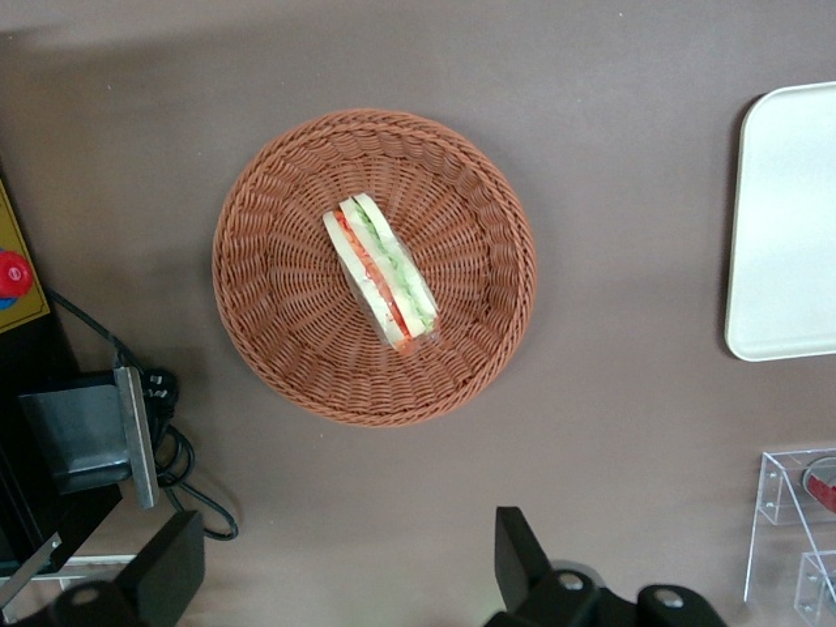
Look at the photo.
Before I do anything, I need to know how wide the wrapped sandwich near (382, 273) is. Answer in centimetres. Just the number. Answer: 5.4
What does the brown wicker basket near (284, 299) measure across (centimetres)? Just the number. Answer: 28.9
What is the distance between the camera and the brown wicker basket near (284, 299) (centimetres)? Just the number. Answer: 50.7
